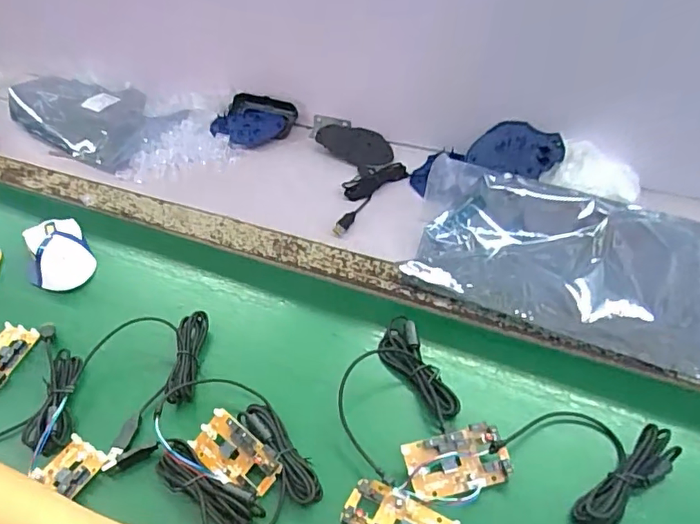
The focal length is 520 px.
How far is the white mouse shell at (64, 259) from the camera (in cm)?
60.3
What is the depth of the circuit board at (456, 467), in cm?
39.2
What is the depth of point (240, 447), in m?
0.412
